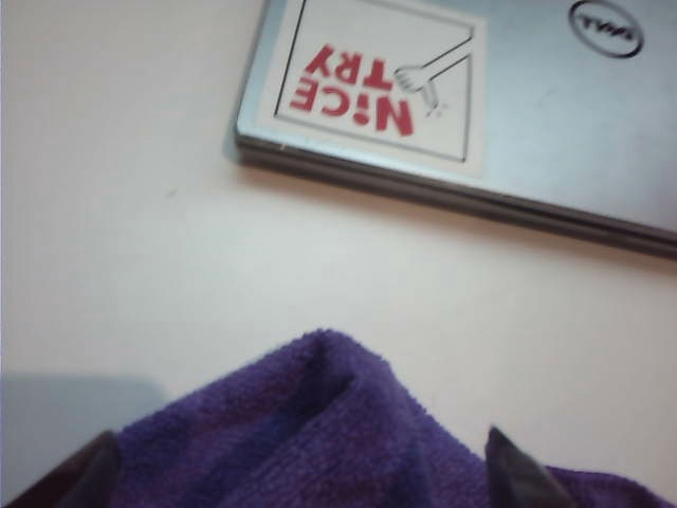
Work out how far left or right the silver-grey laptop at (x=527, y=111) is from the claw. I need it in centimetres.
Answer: Should be 8.5 centimetres right.
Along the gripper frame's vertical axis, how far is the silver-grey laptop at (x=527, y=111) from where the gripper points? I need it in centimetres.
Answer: It's 3.3 centimetres up.
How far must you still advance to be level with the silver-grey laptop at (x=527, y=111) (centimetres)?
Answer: It's 14.8 centimetres.
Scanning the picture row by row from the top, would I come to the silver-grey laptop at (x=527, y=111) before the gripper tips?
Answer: Yes.
